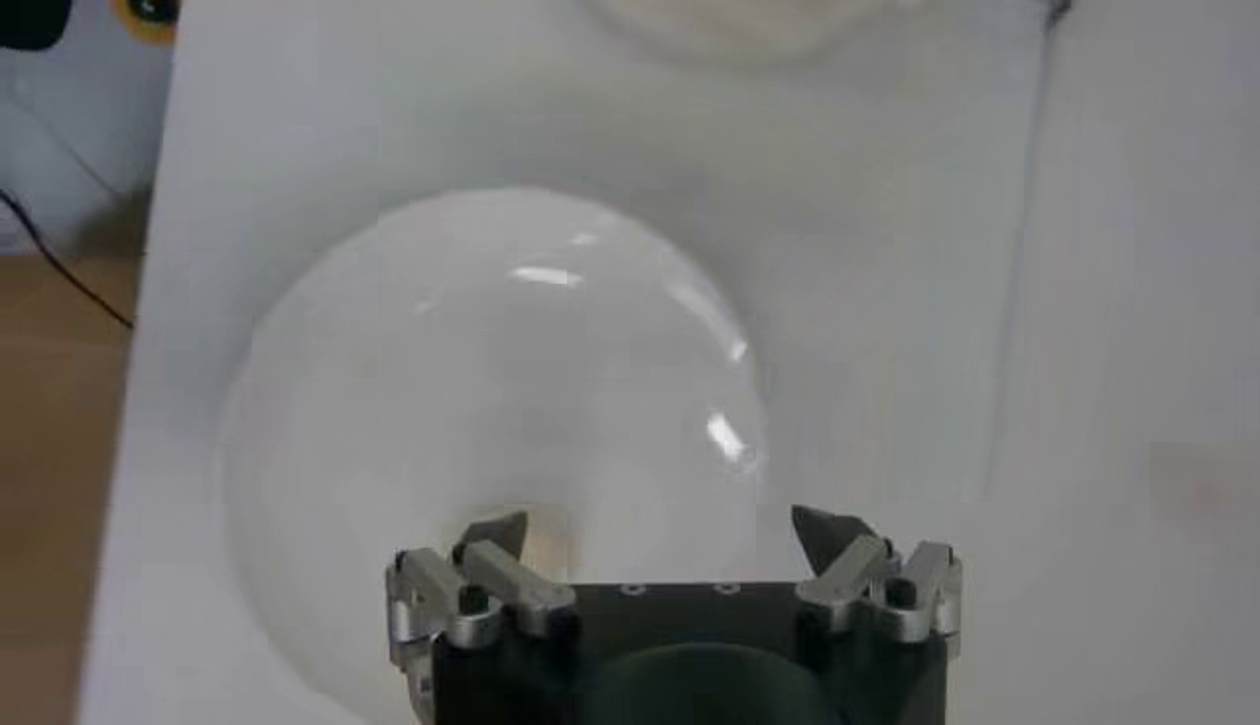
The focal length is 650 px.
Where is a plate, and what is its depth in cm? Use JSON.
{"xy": [493, 416], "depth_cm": 38.0}
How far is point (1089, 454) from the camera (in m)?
0.48
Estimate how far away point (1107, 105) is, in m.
0.50
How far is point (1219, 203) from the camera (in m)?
0.43
